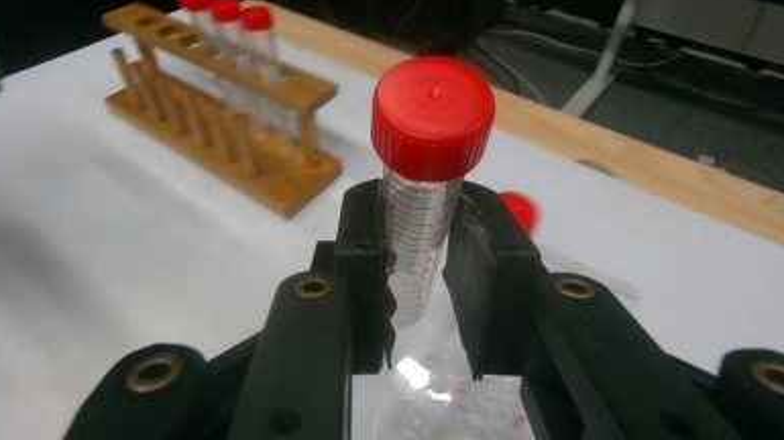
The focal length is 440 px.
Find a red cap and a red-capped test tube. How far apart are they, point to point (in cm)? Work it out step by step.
Red cap: pixel (432, 108), depth ~ 6.1 cm
Red-capped test tube: pixel (255, 13), depth ~ 28.7 cm
Offset across the image ~ 13.6 cm
Depth offset = 28.7 - 6.1 = 22.6 cm
Total distance = sqrt(offset across the image**2 + depth offset**2) = sqrt(13.6**2 + 22.6**2) = 26.4 cm
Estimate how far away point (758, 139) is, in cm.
141.7
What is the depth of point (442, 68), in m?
0.064
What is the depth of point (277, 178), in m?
0.347
